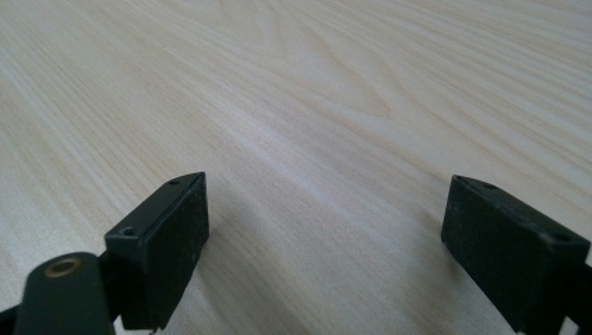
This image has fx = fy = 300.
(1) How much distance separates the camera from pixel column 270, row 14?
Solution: It's roughly 16.0 cm from the lens.
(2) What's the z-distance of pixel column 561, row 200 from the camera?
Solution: 10.9 cm, roughly.
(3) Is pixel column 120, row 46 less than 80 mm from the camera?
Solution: no
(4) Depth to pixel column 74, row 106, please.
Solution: I'd estimate 13.3 cm.
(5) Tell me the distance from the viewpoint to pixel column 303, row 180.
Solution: Roughly 11.4 cm.
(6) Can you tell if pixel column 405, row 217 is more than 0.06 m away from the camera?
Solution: yes
